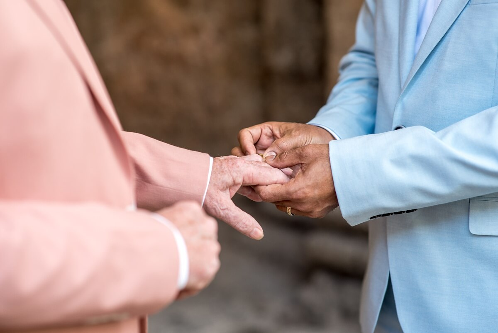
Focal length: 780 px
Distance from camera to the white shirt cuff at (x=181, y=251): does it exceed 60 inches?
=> nope
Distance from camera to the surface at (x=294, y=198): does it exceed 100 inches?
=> nope
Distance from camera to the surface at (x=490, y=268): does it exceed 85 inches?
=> nope
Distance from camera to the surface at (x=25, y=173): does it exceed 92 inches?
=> nope
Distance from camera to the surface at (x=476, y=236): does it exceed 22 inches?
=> yep
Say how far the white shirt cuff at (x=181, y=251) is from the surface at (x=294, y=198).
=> 0.409 meters
